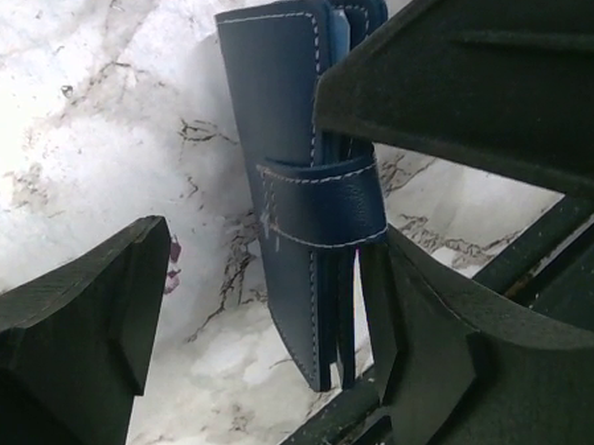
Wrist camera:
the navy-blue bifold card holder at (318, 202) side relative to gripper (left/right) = right
